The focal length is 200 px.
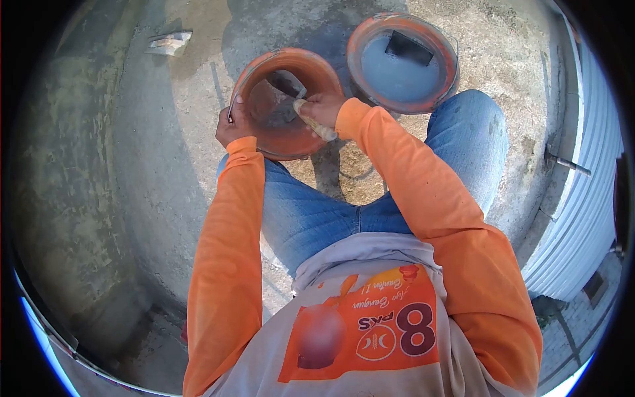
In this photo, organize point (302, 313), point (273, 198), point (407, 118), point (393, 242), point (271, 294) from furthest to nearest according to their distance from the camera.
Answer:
point (271, 294)
point (407, 118)
point (273, 198)
point (393, 242)
point (302, 313)

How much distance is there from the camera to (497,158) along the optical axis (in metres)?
0.226

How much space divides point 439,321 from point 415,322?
27 millimetres

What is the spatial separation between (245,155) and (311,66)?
247 millimetres

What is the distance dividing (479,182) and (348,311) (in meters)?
0.266

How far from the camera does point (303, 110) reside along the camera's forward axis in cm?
30.1

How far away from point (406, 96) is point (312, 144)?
261 mm

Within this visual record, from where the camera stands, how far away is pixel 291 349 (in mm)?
172

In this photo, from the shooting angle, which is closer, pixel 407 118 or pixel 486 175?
pixel 486 175

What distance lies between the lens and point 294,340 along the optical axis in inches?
7.16

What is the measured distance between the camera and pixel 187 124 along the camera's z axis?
624 mm

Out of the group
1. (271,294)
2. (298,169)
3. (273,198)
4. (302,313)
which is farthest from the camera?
(271,294)

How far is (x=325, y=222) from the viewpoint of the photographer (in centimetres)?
37.4

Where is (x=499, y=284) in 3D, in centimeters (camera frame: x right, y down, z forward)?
(17.6, 7.9, 12.8)

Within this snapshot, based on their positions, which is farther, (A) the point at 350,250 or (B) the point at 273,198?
(B) the point at 273,198

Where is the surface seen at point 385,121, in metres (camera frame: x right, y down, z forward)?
(0.084, -0.108, 0.242)

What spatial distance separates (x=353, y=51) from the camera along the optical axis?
13.21 inches

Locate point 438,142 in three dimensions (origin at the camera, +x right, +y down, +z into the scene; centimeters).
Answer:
(19.1, -9.9, 27.7)

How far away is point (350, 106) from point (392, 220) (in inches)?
7.62

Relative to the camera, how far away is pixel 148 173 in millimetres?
743

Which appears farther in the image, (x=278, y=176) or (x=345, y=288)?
(x=278, y=176)

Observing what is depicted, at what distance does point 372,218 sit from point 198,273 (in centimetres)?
29.3

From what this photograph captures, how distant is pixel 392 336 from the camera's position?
15.7cm
